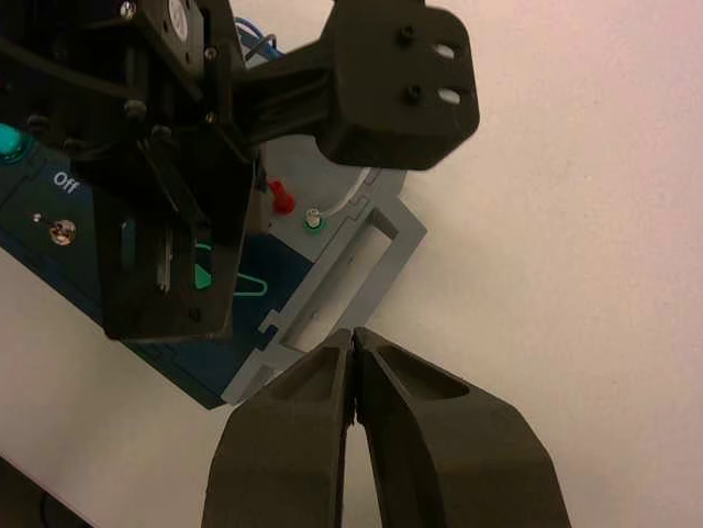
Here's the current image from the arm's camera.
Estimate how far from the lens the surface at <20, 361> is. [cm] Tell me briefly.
From the viewpoint of this photo, the surface at <20, 361> is 36.6 centimeters away.

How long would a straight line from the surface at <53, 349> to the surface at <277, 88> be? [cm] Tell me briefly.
The distance from the surface at <53, 349> to the surface at <277, 88> is 33.8 centimeters.

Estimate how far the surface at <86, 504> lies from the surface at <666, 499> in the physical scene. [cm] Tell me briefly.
Between the surface at <666, 499> and the surface at <86, 504>, the distance is 43.3 centimeters.

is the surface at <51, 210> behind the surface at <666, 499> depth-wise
No.

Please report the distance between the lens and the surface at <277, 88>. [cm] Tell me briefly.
From the viewpoint of this photo, the surface at <277, 88> is 14.6 centimeters away.

